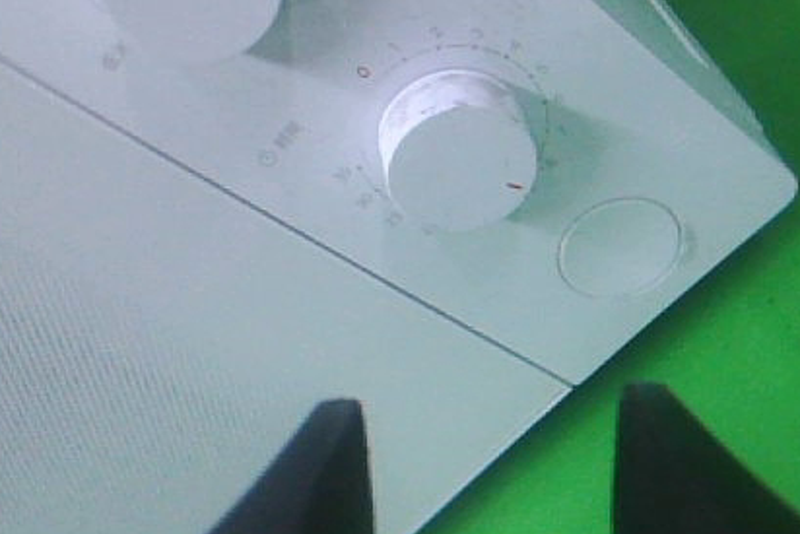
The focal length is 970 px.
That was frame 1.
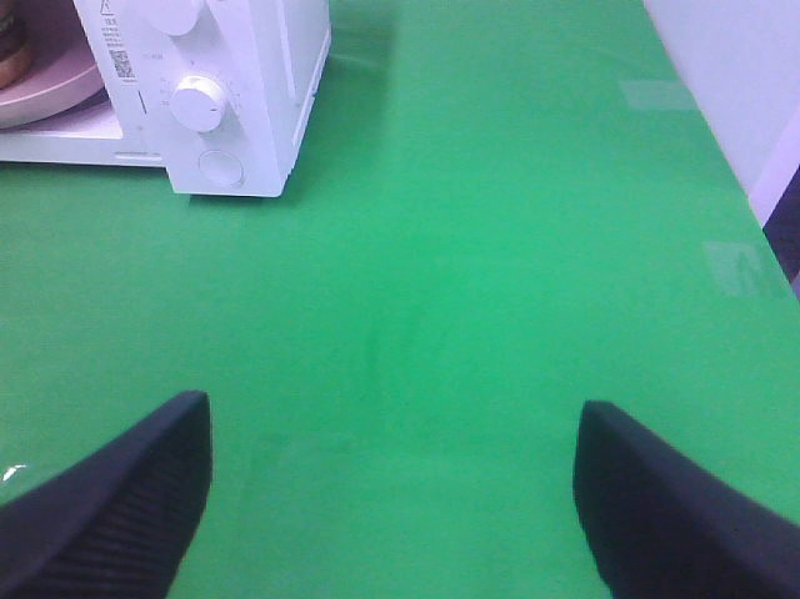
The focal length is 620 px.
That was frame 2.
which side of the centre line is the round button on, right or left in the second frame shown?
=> Left
